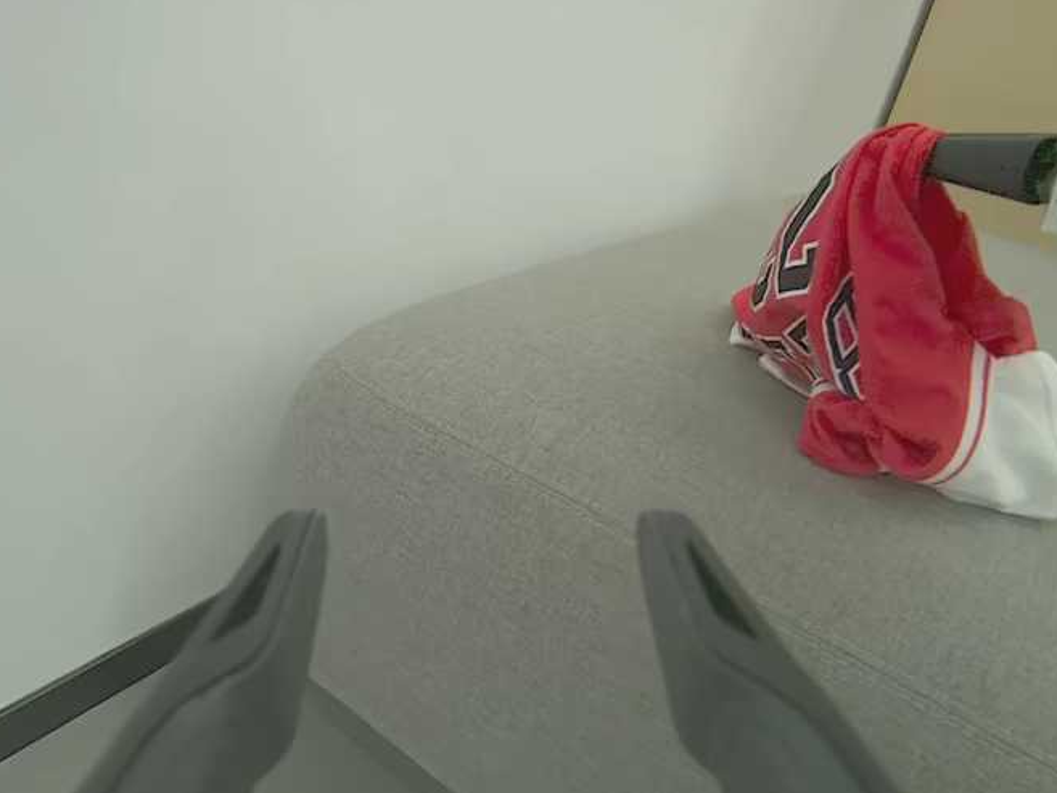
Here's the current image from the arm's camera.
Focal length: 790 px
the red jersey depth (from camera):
34.9 cm
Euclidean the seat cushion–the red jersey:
15.3 cm
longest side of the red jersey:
16.5 cm
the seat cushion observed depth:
43.0 cm
